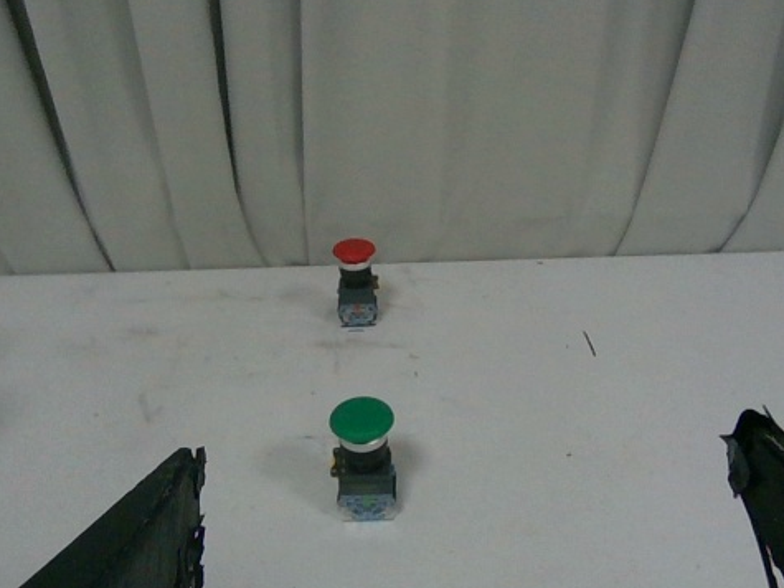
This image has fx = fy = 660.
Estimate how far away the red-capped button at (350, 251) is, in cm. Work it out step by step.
Physical span ≈ 3.6 cm
Opposite edges: (334, 251), (375, 251)
Span in pixels = 375 - 334 = 41 px
Depth = focal length · physical span / span in pixels = 660 · 3.6 / 41 = 58.0 cm
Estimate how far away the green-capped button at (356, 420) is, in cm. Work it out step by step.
Physical span ≈ 3.7 cm
Opposite edges: (330, 420), (393, 420)
Span in pixels = 393 - 330 = 63 px
Depth = focal length · physical span / span in pixels = 660 · 3.7 / 63 = 38.8 cm
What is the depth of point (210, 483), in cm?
45.1
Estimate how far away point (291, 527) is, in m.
0.42
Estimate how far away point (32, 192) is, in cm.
64.6
